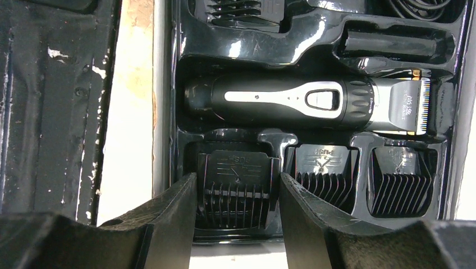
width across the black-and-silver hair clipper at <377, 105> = 3.0 cm.
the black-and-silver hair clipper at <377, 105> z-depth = 16.3 cm.
